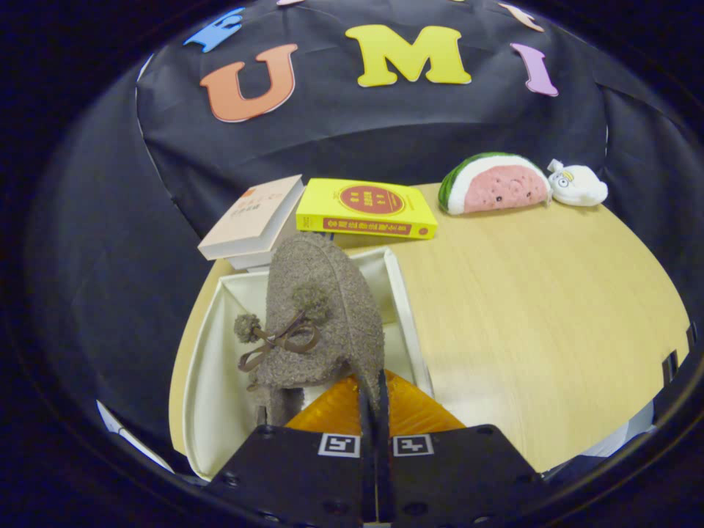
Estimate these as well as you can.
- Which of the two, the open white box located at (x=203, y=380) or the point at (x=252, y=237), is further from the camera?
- the point at (x=252, y=237)
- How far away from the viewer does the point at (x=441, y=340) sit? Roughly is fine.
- 28 cm
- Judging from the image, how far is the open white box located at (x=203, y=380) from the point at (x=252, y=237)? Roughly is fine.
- 29 cm
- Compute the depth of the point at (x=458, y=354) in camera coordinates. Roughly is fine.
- 26 cm
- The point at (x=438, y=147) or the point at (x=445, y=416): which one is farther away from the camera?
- the point at (x=438, y=147)
